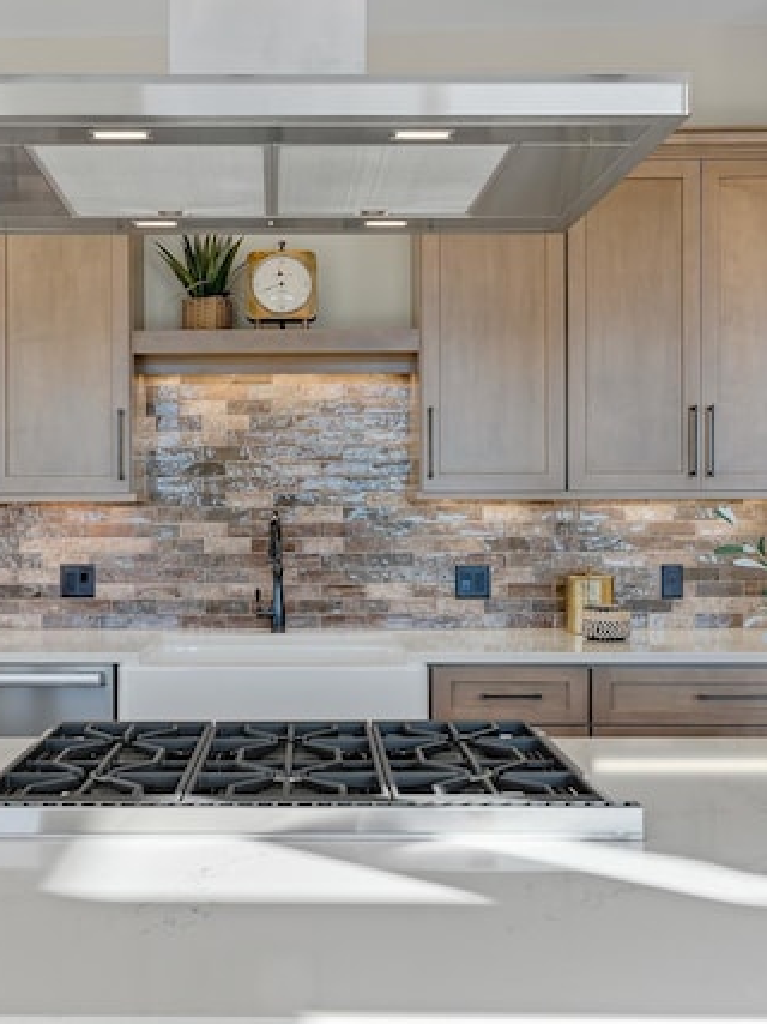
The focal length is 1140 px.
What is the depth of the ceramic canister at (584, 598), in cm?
351.6
